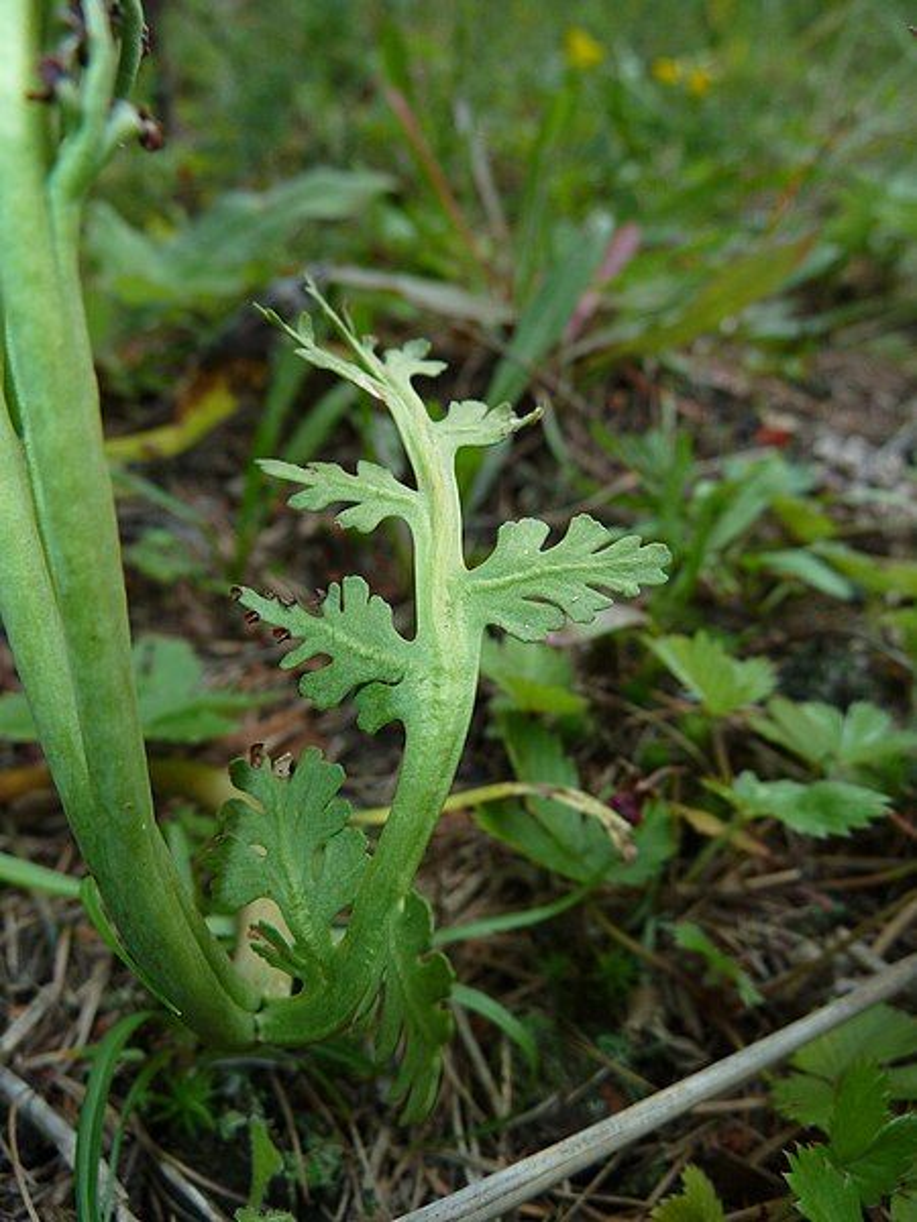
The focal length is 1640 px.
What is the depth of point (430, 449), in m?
0.112
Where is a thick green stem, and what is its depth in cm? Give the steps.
Pixel: (424, 740)
Endpoints: (339, 1027), (406, 379)
Size in the image = √((406 - 339)² + (1027 - 379)²) = 651 px
True size ≈ 4.1 cm
Depth = focal length · true size / size in the image = 1640 · 4.1 / 651 = 10.3 cm
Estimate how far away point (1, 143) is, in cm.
8.9
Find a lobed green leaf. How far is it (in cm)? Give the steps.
Pixel: (290, 852)
Endpoints: (270, 760), (310, 976)
Size in the image = √((310 - 270)² + (976 - 760)²) = 220 px
True size ≈ 1.4 cm
Depth = focal length · true size / size in the image = 1640 · 1.4 / 220 = 10.4 cm
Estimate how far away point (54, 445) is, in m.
0.092
